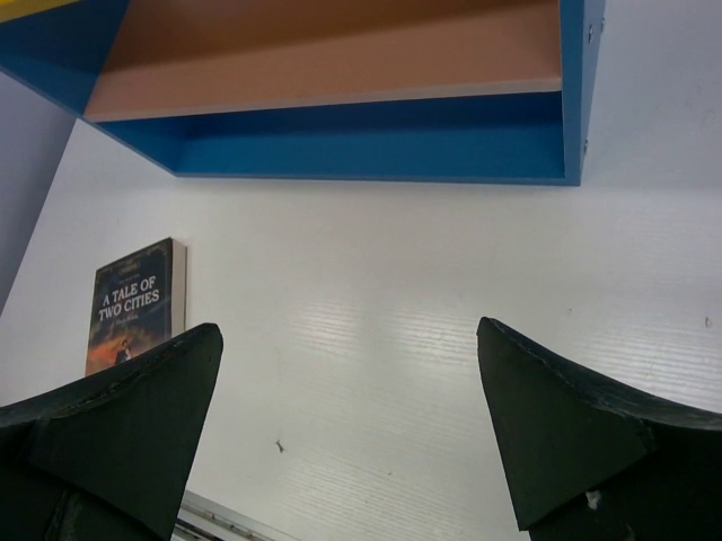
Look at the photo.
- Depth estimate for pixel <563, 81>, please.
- 25.7 centimeters
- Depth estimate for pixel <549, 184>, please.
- 38.6 centimeters
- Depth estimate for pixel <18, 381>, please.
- 62.2 centimeters
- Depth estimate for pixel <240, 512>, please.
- 42.5 centimeters
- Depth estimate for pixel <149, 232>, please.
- 59.6 centimeters
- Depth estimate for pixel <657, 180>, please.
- 35.2 centimeters
